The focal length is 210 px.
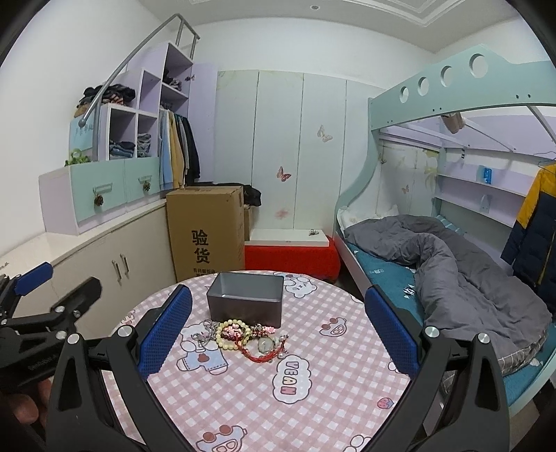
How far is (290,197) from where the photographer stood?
6.247 feet

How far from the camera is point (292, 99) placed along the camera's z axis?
1635 millimetres

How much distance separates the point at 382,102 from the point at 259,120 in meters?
1.054

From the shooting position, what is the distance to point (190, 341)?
1.088 ft

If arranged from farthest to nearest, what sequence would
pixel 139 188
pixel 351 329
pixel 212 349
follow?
pixel 139 188 → pixel 351 329 → pixel 212 349

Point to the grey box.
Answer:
(245, 299)

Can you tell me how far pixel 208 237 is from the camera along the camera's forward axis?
1253mm

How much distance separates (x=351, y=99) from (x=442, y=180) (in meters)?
1.265

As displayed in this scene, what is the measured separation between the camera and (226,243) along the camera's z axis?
1273 millimetres

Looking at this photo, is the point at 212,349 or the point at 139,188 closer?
the point at 212,349

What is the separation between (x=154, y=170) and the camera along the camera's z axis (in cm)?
117.8

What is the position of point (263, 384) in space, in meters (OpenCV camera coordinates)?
(-0.021, 0.239, 0.259)

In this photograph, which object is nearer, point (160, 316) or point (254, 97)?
point (160, 316)

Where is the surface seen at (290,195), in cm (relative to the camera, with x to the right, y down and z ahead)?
(11.6, -27.1, 189.9)

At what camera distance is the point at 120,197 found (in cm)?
88.8

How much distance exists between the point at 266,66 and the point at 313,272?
1.871 meters

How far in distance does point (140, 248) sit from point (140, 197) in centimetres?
32.2

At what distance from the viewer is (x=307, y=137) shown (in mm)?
1740
